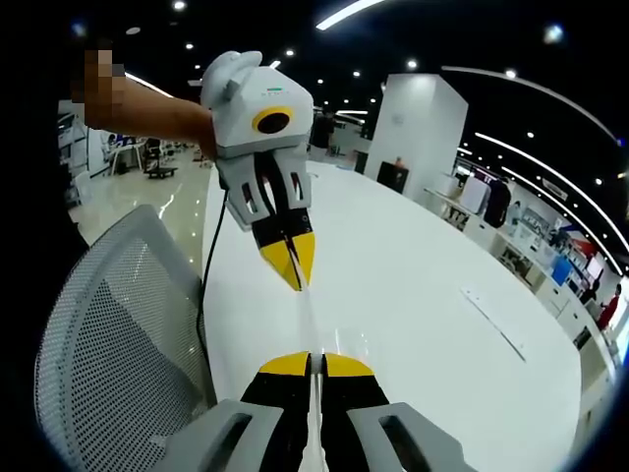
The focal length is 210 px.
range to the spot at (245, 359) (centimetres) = 22.1
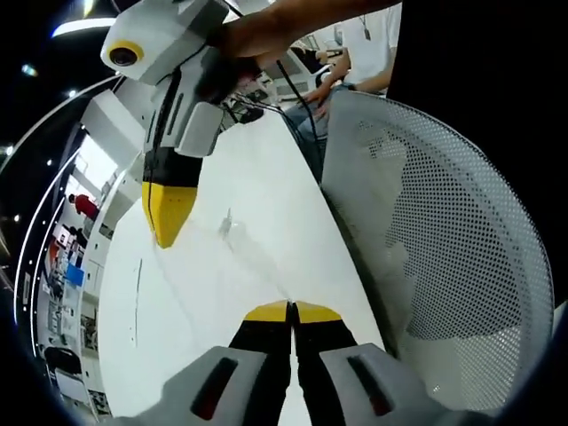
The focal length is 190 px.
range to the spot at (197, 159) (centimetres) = 9.9
